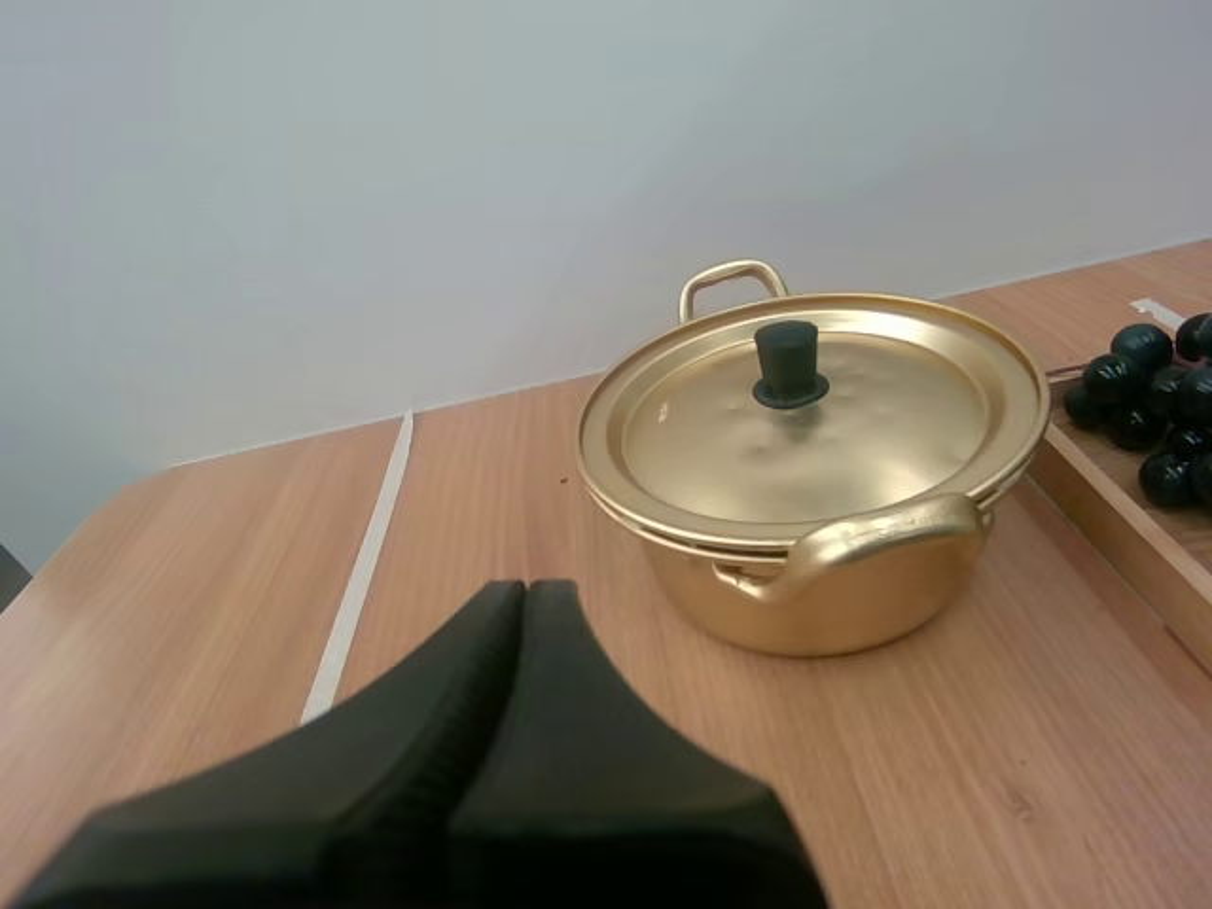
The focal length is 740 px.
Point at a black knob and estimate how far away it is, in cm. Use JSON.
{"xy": [790, 366], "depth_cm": 26.4}
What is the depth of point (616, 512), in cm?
25.1
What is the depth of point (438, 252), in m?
0.45
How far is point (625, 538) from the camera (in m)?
0.35
